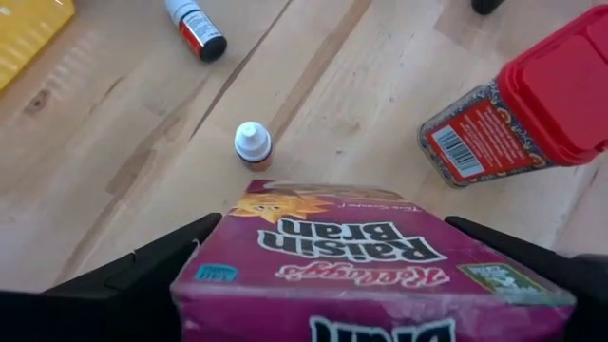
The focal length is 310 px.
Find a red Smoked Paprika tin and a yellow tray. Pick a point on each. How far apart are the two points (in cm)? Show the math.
Red Smoked Paprika tin: pixel (524, 126), depth ≈ 11.9 cm
Yellow tray: pixel (32, 18), depth ≈ 16.0 cm
Offset across the image ≈ 23.7 cm
Depth offset = 16.0 - 11.9 = 4.1 cm
Total distance = √(offset across the image² + depth offset²) = √(23.7² + 4.1²) = 24.1 cm
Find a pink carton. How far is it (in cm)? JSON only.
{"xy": [328, 264], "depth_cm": 6.6}
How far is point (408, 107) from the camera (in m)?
0.195
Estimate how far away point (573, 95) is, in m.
0.115
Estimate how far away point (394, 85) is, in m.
0.197
